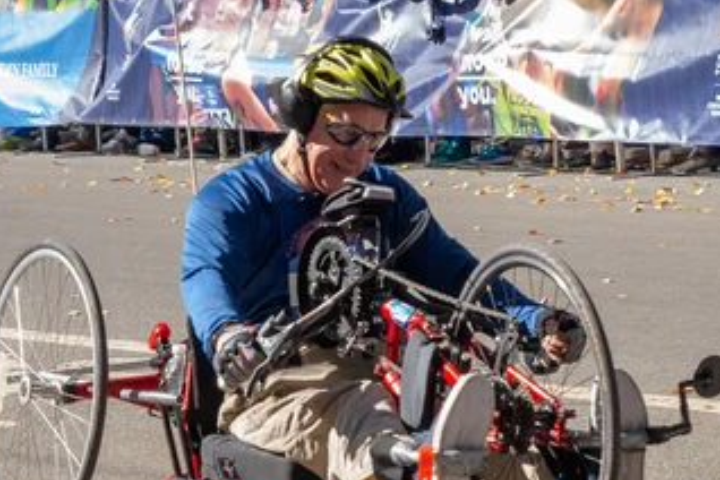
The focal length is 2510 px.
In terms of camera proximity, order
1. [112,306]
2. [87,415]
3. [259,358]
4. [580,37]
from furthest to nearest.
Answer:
[580,37] → [112,306] → [87,415] → [259,358]

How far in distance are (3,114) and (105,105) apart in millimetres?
1663

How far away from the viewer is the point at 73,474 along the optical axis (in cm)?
728

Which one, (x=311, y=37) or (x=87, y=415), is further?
(x=311, y=37)

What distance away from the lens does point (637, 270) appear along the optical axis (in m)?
12.9

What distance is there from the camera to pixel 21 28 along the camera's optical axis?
2335 centimetres

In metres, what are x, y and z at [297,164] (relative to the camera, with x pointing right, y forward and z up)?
(-0.16, 6.67, 0.20)

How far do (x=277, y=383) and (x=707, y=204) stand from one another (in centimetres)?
983

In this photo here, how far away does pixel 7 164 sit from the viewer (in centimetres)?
2233

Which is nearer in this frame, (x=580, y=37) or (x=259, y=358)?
(x=259, y=358)

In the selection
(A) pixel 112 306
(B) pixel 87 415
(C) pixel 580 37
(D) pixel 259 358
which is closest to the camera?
(D) pixel 259 358

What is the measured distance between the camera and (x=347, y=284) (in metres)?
6.30

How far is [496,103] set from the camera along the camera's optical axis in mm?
18478

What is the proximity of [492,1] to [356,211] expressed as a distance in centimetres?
1203

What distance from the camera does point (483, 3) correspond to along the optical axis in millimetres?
18421

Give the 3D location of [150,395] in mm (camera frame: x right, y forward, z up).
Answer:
(-570, 6852, -423)

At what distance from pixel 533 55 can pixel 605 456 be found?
41.1 ft

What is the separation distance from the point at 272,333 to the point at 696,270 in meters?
6.77

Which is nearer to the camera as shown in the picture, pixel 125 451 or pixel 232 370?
pixel 232 370

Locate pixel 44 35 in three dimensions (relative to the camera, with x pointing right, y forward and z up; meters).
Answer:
(-2.88, 23.04, 1.87)

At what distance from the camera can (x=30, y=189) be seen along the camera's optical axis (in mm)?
19572

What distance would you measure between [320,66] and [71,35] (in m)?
16.4

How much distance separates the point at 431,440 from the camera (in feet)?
19.1
